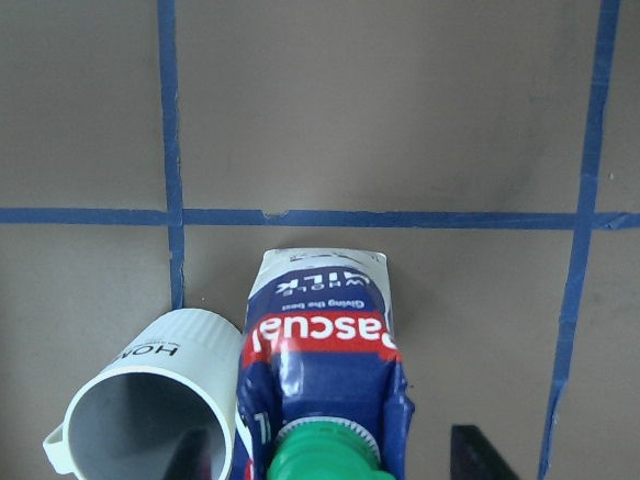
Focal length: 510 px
**Question:** What's the horizontal offset of the cup near (172,390) from the tool tip in this view? A rough figure will do. Spell it out.
**Answer:** nine centimetres left

**Question:** Ignoring left-right and up-down, how far ahead of the fingers along the approach axis is the cup near (172,390)? A rough figure will do. Spell it out.
**Answer:** seventeen centimetres

